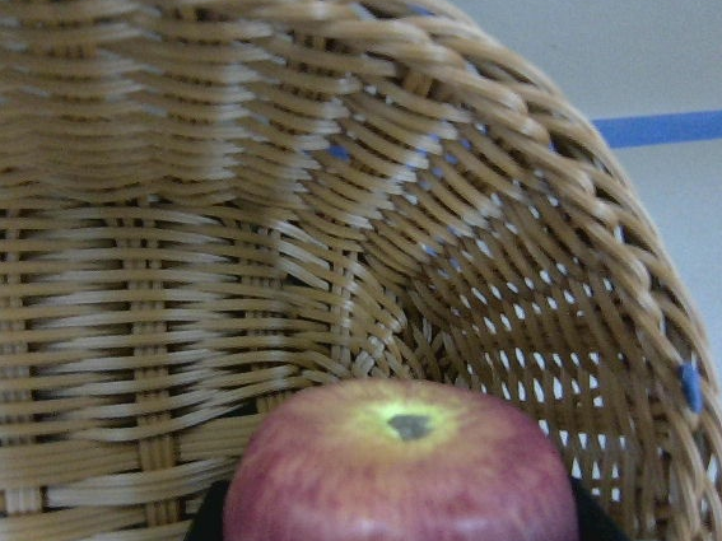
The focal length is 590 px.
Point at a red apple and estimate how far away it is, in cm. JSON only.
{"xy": [404, 489], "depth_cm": 11.5}
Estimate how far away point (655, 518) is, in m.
0.146
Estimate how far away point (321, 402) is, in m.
0.139
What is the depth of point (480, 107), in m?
0.118
